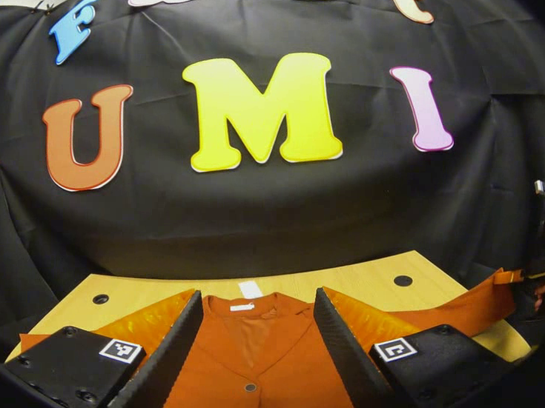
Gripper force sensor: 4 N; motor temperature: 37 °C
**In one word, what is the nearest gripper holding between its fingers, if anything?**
Nothing

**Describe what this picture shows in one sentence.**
A gripper with two fingers is over a rust-orange garment on a light wooden table, in front of a black cloth backdrop decorated with large colorful letters.

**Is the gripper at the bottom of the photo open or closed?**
It is open

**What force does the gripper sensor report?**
The gripper force sensor reports 4 N.

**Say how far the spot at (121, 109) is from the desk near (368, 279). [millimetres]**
835

